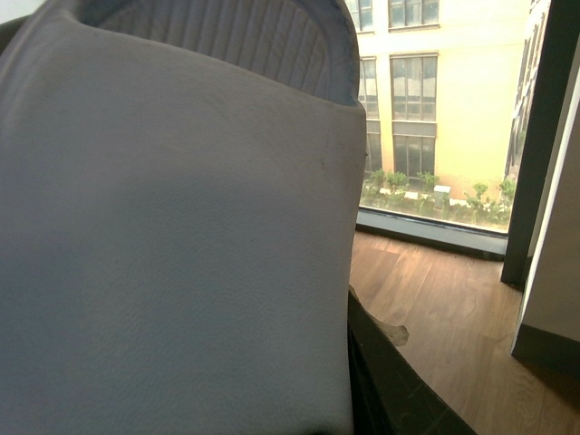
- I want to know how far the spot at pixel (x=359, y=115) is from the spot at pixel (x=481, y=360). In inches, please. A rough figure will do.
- roughly 33 in
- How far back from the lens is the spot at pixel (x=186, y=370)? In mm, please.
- roughly 62 mm
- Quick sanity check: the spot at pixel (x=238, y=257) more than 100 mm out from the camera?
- no
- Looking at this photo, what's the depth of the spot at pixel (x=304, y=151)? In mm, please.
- roughly 78 mm
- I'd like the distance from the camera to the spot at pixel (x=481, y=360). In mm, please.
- roughly 761 mm
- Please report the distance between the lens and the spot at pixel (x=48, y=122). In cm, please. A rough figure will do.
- roughly 7 cm
